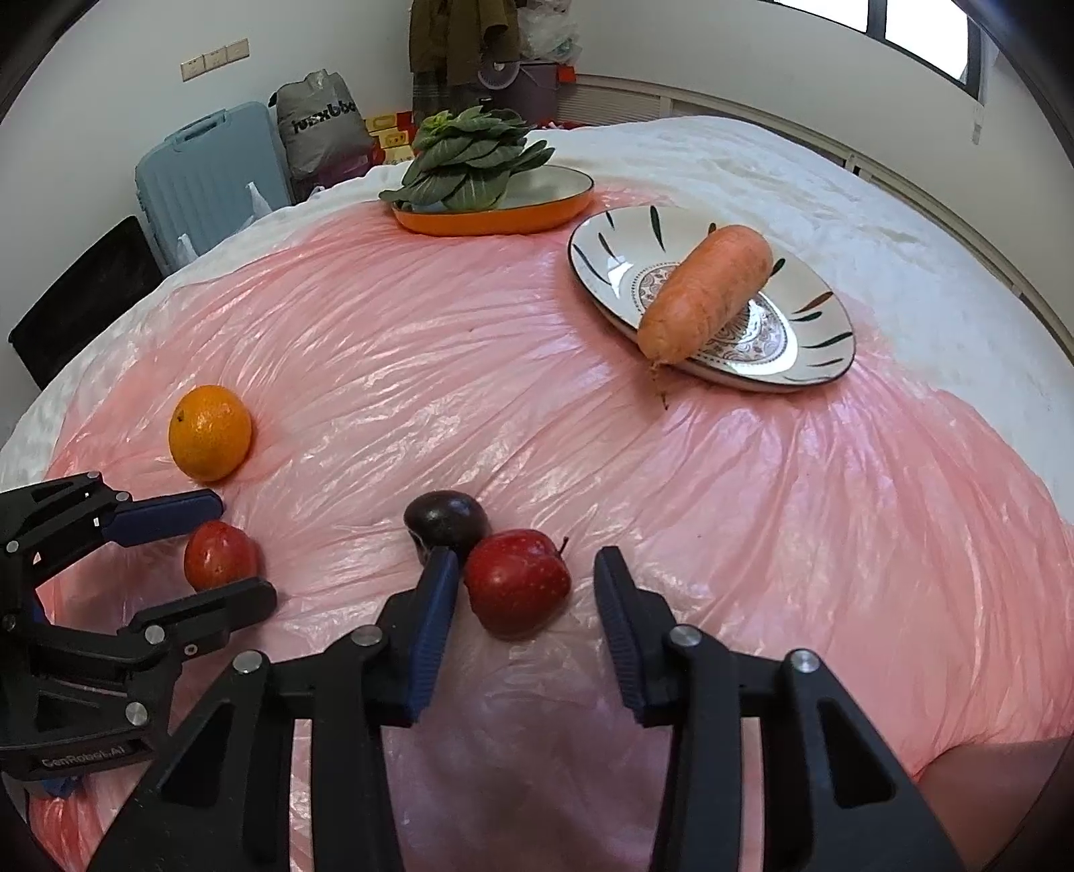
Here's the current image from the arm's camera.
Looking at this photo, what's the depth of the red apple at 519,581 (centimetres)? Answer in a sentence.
The red apple at 519,581 appears at a camera distance of 10.5 cm.
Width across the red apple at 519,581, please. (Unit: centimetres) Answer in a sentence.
From the image, the width of the red apple at 519,581 is estimated at 2.9 cm.
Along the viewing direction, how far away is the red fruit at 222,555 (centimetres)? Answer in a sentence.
Relative to the camera, the red fruit at 222,555 sits at a depth of 11.3 cm.
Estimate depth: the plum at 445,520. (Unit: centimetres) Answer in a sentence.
The plum at 445,520 appears at a camera distance of 11.9 cm.
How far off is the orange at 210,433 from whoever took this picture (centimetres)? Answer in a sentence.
The orange at 210,433 sits 13.9 cm from the camera.
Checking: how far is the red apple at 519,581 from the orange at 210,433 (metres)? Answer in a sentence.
Taking depth into account, the red apple at 519,581 and the orange at 210,433 are 0.143 m apart.
